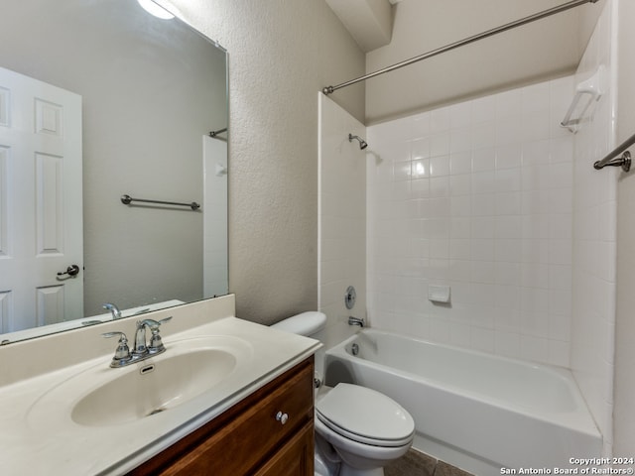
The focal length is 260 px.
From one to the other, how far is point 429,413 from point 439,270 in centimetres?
91

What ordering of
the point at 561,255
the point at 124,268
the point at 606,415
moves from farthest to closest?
the point at 561,255 > the point at 606,415 > the point at 124,268

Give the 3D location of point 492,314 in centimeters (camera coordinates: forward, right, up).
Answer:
(173, 116, -51)

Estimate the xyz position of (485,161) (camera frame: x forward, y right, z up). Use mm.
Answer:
(1744, 1120, 512)

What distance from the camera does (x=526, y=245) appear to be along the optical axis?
5.36ft

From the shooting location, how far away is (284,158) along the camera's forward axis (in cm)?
141

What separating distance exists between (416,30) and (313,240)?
5.89ft

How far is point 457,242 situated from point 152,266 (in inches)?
71.3

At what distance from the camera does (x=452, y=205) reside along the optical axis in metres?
1.84

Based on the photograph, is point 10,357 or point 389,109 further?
point 389,109

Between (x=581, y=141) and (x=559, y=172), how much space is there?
0.20m

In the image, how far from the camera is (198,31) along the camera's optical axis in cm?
103

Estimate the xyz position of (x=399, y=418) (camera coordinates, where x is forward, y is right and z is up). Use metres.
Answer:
(1.13, 0.35, -0.78)

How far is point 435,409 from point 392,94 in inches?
84.9

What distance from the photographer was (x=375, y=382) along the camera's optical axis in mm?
1519

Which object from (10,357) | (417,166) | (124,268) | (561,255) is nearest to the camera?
(10,357)

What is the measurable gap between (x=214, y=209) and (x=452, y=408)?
1.48m

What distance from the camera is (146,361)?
750 millimetres

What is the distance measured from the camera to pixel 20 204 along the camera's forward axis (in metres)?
0.67

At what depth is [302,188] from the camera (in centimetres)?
153

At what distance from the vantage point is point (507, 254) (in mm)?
1682

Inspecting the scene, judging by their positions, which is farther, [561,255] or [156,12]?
[561,255]

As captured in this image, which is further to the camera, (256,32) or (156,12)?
(256,32)
